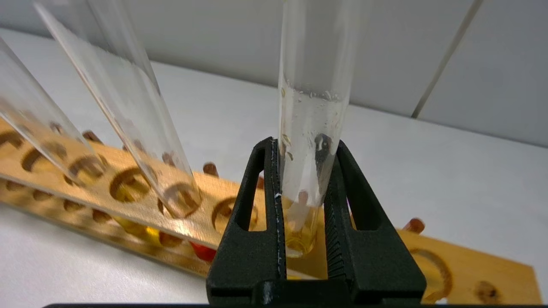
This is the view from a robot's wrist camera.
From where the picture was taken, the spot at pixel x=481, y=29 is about 21.6 centimetres away.
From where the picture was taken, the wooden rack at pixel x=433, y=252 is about 12.6 centimetres away.
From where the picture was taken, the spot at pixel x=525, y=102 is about 24.9 centimetres away.
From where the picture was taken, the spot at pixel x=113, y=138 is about 28.6 centimetres away.
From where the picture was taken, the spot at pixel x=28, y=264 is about 20.6 centimetres away.
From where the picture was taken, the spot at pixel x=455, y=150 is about 27.5 centimetres away.
